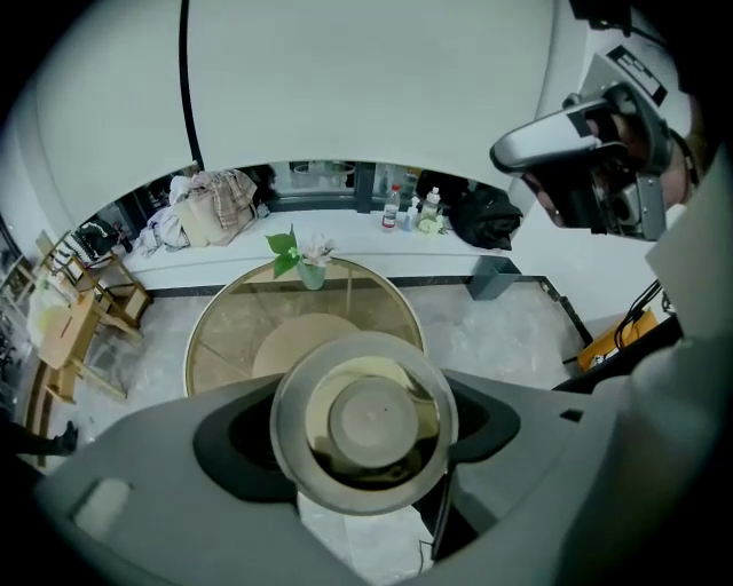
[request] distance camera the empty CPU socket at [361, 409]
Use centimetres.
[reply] not in view
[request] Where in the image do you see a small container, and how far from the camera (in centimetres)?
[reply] [312, 276], 42.1 centimeters
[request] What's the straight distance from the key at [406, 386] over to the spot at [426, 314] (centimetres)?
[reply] not in the image
